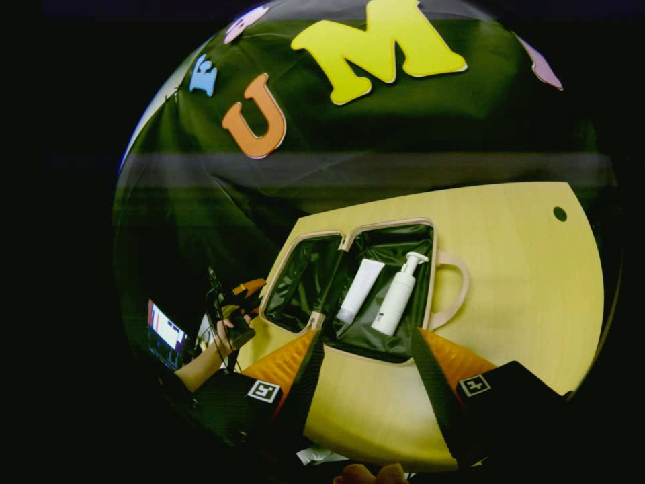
Are the camera and the spot at pixel column 338, row 166 less than 2000 millimetres apart? Reply YES or NO.
YES

Are the camera and the spot at pixel column 309, row 152 less than 300 millimetres apart? Reply YES or NO.
NO

Are the camera and the spot at pixel column 361, row 241 less than 1200 millimetres apart? Reply YES or NO.
YES

Are the camera and the spot at pixel column 266, row 142 less than 1000 millimetres apart? Reply YES or NO.
YES

Are the camera and the spot at pixel column 324, row 131 less than 280 millimetres apart? Reply YES or NO.
NO

Are the camera and the spot at pixel column 260, row 156 less than 2000 millimetres apart? Reply YES or NO.
YES

Compute the norm of the vector from the spot at pixel column 260, row 156 to the spot at pixel column 520, row 369. [millimeters] No need to be exact. Don't use digits.
seven hundred sixty-four millimetres

What is the distance between the camera and the spot at pixel column 520, row 369? [millimeters] No need to be exact. Don't use digits.
forty-nine millimetres

